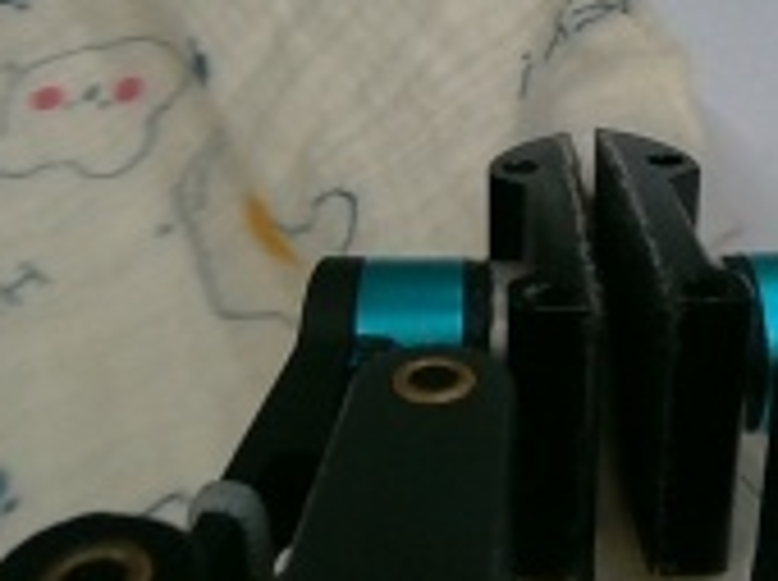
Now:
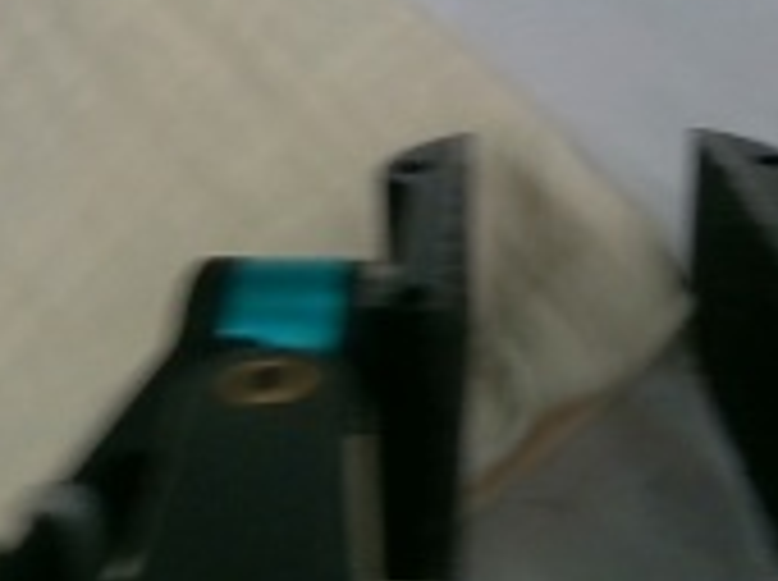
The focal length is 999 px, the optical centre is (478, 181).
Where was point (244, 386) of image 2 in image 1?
on the gripper
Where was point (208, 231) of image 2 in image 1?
hidden
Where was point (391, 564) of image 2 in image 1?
on the gripper
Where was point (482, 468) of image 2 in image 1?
out of view
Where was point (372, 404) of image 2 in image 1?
on the gripper
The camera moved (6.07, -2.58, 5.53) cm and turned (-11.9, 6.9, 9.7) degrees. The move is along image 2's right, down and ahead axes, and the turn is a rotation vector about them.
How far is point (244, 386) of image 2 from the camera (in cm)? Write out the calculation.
In image 1: it moves with the camera, so can't triangulate
Depth by eye ≈ 6.7 cm
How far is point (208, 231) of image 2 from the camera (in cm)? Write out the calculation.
In image 1: hidden, so can't triangulate
Depth by eye ≈ 11.1 cm
